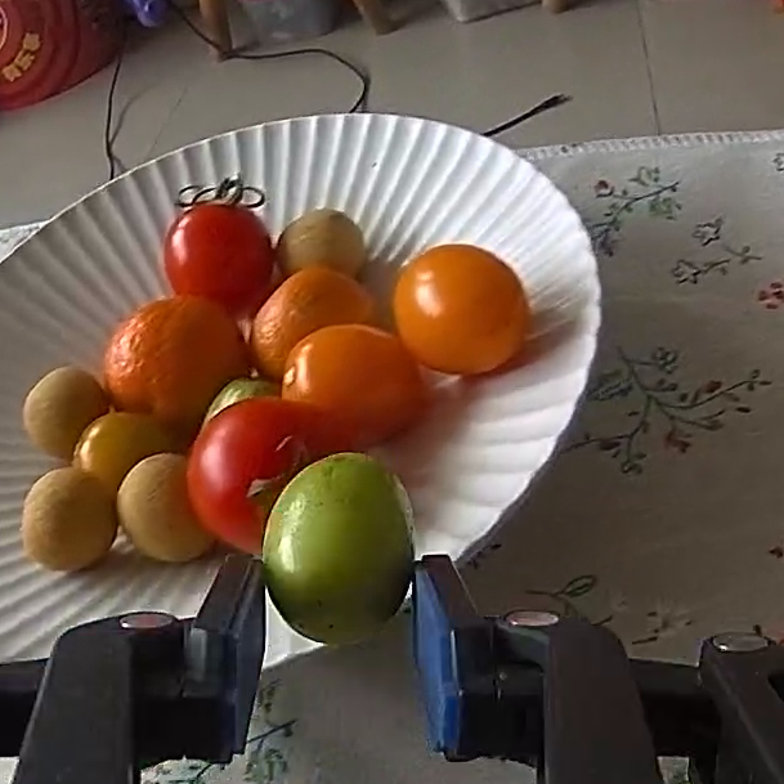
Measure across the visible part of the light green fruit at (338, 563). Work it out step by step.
Actual span ≈ 2.8 cm
Endpoints: (319, 459), (353, 640)
Span in the image = √((353 - 319)² + (640 - 459)²) = 184 px
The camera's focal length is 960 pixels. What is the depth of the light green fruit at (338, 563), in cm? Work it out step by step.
Depth = focal length × actual span / span in the image = 960 × 2.8 / 184 = 14.6 cm
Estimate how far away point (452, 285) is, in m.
0.22
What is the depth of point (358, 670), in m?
0.22
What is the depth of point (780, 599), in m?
0.20
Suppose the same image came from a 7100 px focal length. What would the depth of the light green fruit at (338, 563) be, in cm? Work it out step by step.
Depth = focal length × actual span / span in the image = 7100 × 2.8 / 184 = 108.0 cm
